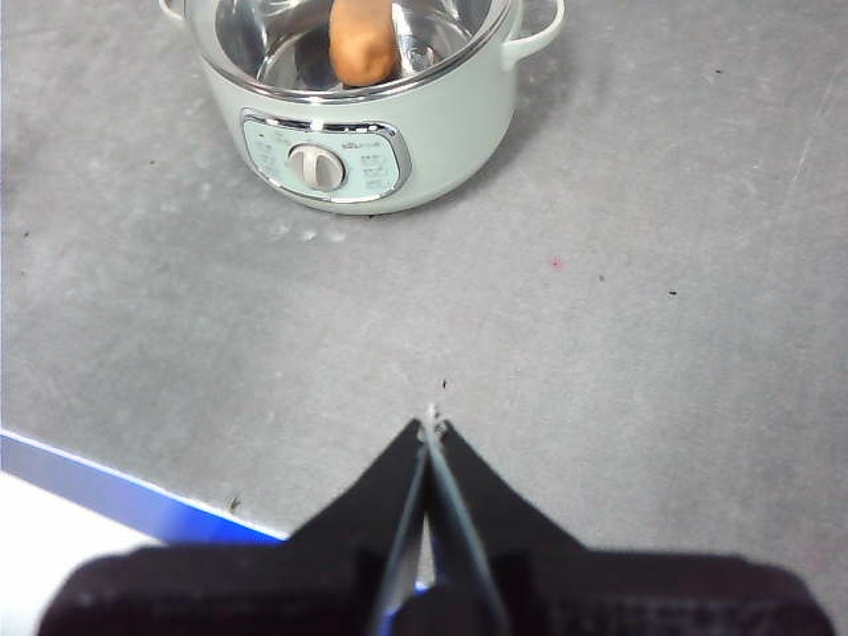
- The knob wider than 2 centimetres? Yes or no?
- Yes.
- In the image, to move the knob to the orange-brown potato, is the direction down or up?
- Up.
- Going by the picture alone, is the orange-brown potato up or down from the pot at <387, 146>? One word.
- Up.
